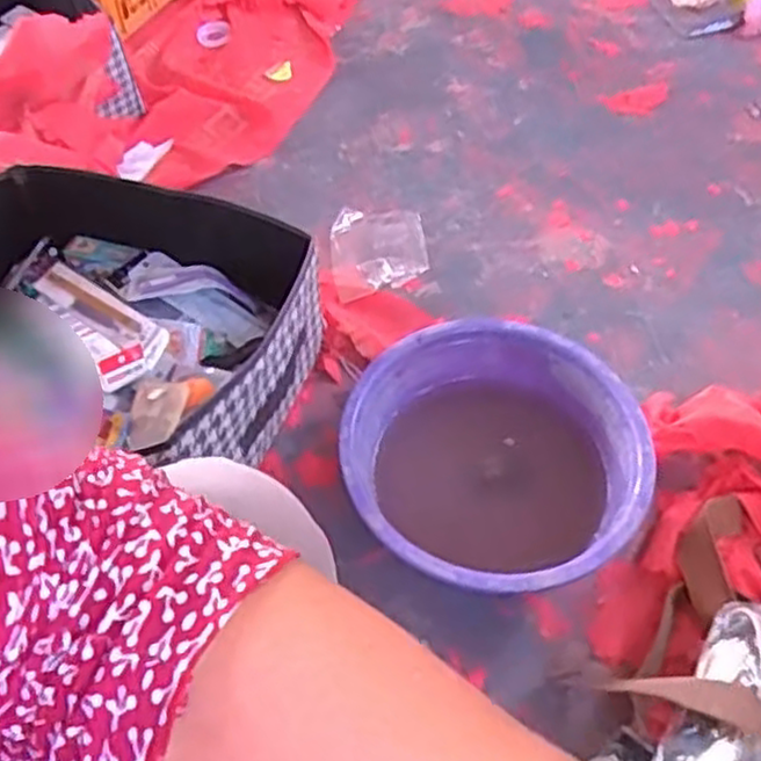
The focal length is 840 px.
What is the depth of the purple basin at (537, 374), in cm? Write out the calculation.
Edge pixels: (340, 457), (656, 457)
Real size ≈ 32.2 cm
Size in pixels = 656 − 340 = 316 px
Depth = focal length × real size / size in pixels = 840 × 32.2 / 316 = 85.6 cm
